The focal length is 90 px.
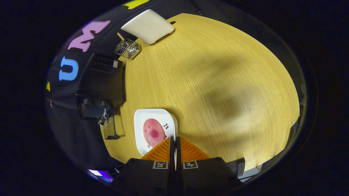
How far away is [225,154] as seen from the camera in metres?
0.122

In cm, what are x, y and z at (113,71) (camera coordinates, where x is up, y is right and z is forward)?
(13.9, -25.4, 27.4)

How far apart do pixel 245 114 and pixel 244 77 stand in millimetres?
72

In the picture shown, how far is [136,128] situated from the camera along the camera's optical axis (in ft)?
0.719

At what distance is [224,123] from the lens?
135 millimetres

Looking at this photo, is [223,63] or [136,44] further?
[136,44]

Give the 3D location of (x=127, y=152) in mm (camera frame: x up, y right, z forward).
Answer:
(-255, -217, 285)

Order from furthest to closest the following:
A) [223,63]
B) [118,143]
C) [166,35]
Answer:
[118,143]
[166,35]
[223,63]

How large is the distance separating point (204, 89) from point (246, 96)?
0.260 feet

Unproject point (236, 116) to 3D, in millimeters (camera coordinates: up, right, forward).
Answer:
(-29, 101, 124)

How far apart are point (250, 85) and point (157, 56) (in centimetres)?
25.2

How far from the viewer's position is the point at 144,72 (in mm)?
251

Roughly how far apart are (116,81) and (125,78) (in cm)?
5.4

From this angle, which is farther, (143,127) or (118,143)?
(118,143)

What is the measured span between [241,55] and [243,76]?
5.4 cm

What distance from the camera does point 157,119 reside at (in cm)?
19.1

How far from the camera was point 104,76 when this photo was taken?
0.230 meters

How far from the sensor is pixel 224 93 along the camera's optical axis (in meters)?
0.137

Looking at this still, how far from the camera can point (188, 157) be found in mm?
82

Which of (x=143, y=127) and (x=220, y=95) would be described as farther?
(x=143, y=127)

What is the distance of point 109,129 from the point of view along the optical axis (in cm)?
38.2

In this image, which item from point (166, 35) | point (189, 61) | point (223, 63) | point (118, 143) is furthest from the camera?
point (118, 143)

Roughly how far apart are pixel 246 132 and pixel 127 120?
13.72 inches
